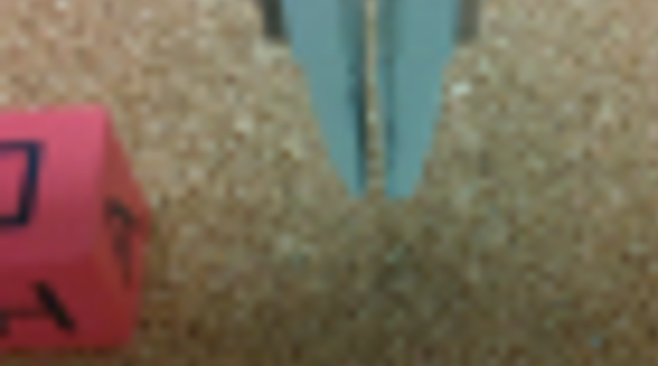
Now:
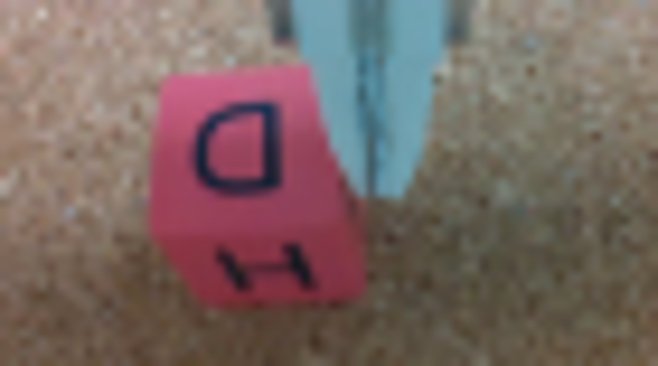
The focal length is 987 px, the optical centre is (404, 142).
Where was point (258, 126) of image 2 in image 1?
[17, 165]
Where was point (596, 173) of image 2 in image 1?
[377, 228]
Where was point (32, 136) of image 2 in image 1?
out of view
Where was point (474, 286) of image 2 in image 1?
[244, 335]
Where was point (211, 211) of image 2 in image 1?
out of view
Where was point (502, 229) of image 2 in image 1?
[279, 281]
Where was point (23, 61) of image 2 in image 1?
out of view
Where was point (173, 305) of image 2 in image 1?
out of view
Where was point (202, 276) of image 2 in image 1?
out of view
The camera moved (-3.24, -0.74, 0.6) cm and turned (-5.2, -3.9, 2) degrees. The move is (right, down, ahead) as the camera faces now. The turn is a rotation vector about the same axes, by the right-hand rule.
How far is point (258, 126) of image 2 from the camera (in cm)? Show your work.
Same point in image 1: (17, 165)
Lens distortion: small
Corrected for the turn = (17, 165) rotated by (5.2, 3.9, -2) degrees = (92, 88)
Parallax in x = 92 - 258 = -166 px
Pixels from centre = 92 - 404 = -312 px
Depth = (focal length * move right - pixels from centre * move ahead) / parallax = (987 * (-3.24) - (-312) * 0.6) / (-166) = (-3197.88 - (-187.2)) / (-166) = -3010.68 / (-166) = 18.1 cm
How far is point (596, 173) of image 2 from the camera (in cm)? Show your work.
Same point in image 1: (377, 228)
Lens distortion: small
Corrected for the turn = (377, 228) rotated by (5.2, 3.9, -2) degrees = (446, 138)
Parallax in x = 446 - 596 = -150 px
Pixels from centre = 446 - 404 = 42 px
Depth = (focal length * move right - pixels from centre * move ahead) / parallax = (987 * (-3.24) - 42 * 0.6) / (-150) = (-3197.88 - 25.2) / (-150) = -3223.08 / (-150) = 21.5 cm
